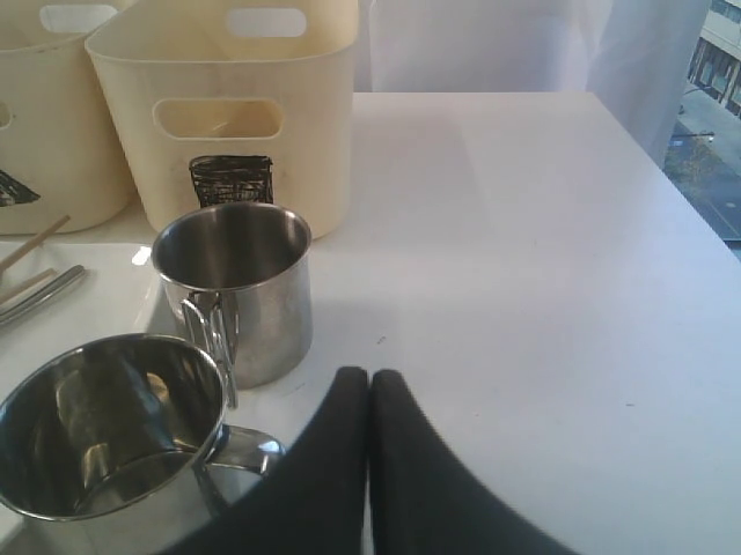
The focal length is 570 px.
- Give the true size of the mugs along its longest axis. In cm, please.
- 11.7 cm
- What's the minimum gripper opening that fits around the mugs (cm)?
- 7.9 cm
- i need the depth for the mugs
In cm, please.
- 30.4 cm
